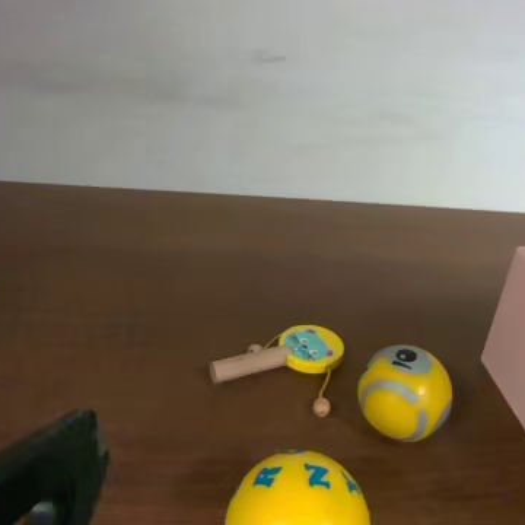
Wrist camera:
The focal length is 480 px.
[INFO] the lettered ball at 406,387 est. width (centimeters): 5.5
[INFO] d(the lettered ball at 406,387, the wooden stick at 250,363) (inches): 4.6
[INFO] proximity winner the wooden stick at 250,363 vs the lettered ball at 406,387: lettered ball
